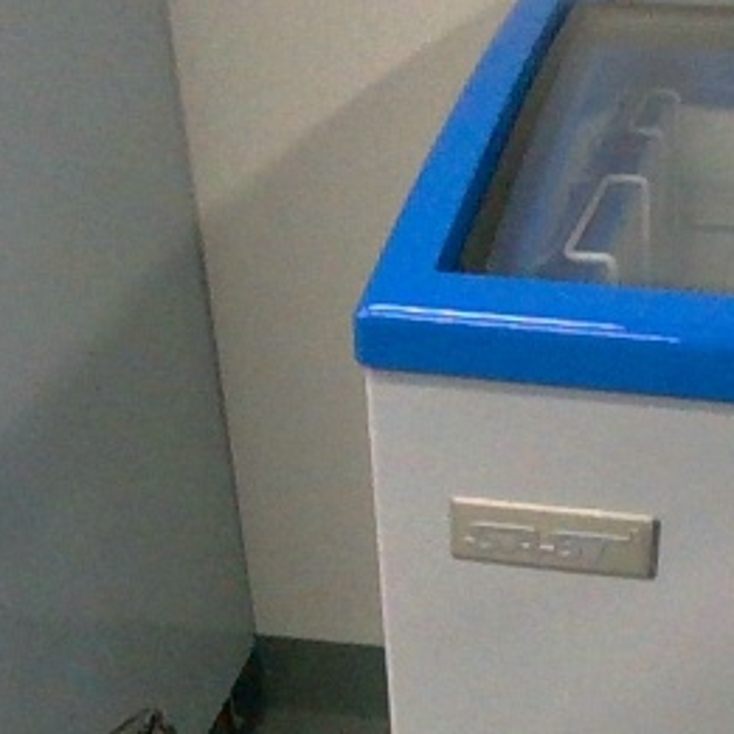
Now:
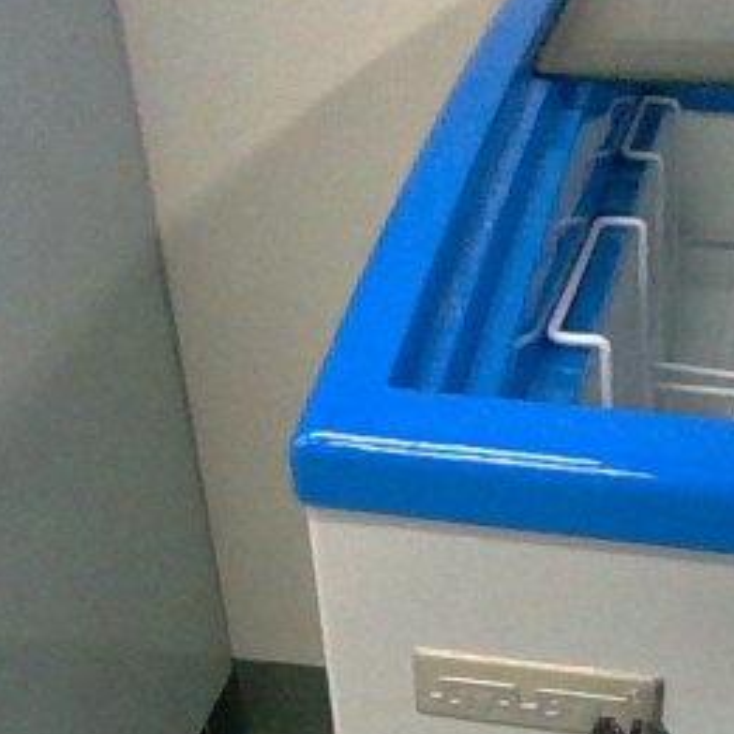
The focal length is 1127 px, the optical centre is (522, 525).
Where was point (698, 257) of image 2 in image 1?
[697, 238]
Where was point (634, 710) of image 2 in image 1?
[634, 548]
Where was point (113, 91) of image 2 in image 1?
[159, 89]
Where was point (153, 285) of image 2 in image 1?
[190, 271]
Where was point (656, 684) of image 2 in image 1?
[654, 523]
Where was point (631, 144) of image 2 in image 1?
[635, 123]
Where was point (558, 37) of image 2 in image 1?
[570, 21]
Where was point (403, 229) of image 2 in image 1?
[443, 161]
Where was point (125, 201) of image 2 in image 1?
[167, 191]
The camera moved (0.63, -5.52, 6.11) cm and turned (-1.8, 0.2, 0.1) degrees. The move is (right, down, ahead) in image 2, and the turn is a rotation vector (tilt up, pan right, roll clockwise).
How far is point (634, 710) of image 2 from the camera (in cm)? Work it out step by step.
In image 1: (634, 548)
Lens distortion: small
With the camera's turn undone = (634, 548) rotated by (1.8, -0.2, -0.1) degrees = (630, 512)
Disparity in y = 512 - 710 = -198 px
Pixels from centre = 512 - 525 = -13 px
Depth = (focal length × move down - pixels from centre × move ahead) / disparity = (1127 × (-5.52) - (-13) × 6.11) / (-198) = (-6221.04 - (-79.43)) / (-198) = -6141.61 / (-198) = 31.0 cm
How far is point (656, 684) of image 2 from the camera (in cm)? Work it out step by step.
In image 1: (654, 523)
Lens distortion: small
With the camera's turn undone = (654, 523) rotated by (1.8, -0.2, -0.1) degrees = (650, 487)
Disparity in y = 487 - 684 = -197 px
Pixels from centre = 487 - 525 = -38 px
Depth = (focal length × move down - pixels from centre × move ahead) / disparity = (1127 × (-5.52) - (-38) × 6.11) / (-197) = (-6221.04 - (-232.18)) / (-197) = -5988.86 / (-197) = 30.4 cm
